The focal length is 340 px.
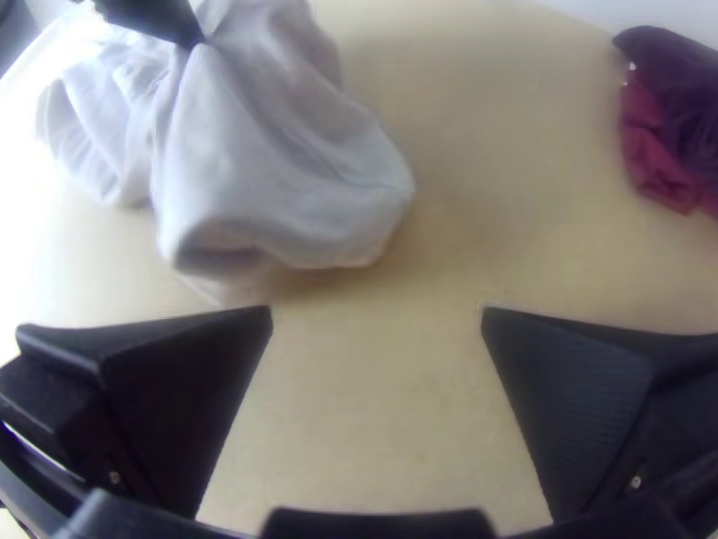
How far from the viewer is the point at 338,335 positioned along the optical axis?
0.578ft

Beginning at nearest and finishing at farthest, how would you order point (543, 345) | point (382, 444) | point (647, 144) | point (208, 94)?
point (543, 345) → point (208, 94) → point (382, 444) → point (647, 144)

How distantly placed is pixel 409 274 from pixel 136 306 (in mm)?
172

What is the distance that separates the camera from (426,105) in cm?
22.9

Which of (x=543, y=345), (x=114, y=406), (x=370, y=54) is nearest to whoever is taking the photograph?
(x=114, y=406)

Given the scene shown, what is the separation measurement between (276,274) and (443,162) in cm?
12.6

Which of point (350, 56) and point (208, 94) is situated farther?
point (350, 56)

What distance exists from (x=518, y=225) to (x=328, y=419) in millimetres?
155

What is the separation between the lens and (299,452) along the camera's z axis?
0.510 ft

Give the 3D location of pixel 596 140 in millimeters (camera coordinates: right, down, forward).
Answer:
(192, -99, 213)

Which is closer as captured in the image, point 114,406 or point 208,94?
point 114,406

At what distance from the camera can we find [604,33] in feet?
0.907

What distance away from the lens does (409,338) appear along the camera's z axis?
17.3cm

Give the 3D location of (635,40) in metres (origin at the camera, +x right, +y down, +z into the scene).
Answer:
(0.298, -0.237, 0.212)

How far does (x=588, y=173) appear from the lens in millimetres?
202

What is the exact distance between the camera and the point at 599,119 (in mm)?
221

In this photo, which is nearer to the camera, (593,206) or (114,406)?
(114,406)

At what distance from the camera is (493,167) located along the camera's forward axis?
207 mm

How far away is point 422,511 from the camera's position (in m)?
0.140

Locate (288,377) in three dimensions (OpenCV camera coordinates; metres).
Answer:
(-0.036, 0.056, 0.169)

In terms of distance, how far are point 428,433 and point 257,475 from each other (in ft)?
0.298

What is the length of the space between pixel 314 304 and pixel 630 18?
61.4 centimetres

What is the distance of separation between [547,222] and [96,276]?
0.311m
